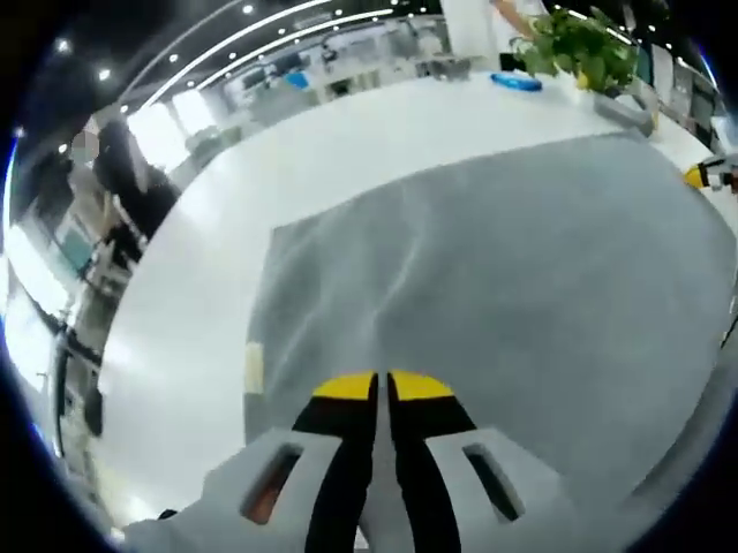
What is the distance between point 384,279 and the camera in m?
0.182

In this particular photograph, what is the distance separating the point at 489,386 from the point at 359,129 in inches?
19.39

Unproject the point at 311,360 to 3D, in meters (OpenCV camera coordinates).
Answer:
(-0.044, 0.061, 0.153)

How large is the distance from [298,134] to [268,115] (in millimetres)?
1088

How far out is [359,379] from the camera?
100 mm

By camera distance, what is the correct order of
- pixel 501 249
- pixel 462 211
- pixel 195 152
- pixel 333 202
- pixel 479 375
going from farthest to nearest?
pixel 195 152, pixel 333 202, pixel 462 211, pixel 501 249, pixel 479 375

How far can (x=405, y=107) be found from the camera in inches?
19.43

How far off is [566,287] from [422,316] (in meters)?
0.107

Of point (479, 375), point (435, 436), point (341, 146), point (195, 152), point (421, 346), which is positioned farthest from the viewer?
point (195, 152)

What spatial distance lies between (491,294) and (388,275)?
0.076 m

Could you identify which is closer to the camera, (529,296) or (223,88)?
(529,296)

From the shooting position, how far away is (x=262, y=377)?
15.2cm

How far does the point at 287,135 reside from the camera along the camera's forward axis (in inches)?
23.84

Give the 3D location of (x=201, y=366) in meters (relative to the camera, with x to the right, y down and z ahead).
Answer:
(-0.164, 0.091, 0.170)

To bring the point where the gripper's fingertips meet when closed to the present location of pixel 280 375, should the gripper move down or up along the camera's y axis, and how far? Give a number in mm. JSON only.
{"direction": "down", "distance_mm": 24}

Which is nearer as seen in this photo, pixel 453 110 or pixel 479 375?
pixel 479 375

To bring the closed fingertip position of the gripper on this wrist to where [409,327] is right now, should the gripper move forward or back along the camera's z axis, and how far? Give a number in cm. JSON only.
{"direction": "forward", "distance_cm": 2.7}

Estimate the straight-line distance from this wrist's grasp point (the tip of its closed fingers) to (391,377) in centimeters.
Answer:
2.4

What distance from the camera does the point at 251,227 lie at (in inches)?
11.58

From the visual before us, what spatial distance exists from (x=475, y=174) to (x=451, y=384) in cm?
21.7

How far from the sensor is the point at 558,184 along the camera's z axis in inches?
7.84

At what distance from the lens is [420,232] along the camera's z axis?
204 millimetres

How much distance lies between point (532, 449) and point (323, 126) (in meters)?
0.701

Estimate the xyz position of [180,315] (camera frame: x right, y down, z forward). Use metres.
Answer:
(-0.244, 0.057, 0.226)

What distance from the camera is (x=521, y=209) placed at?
0.191m

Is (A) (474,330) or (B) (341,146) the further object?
(B) (341,146)

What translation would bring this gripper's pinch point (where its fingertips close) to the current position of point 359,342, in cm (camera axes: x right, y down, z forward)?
(-0.9, -0.3, 2.9)
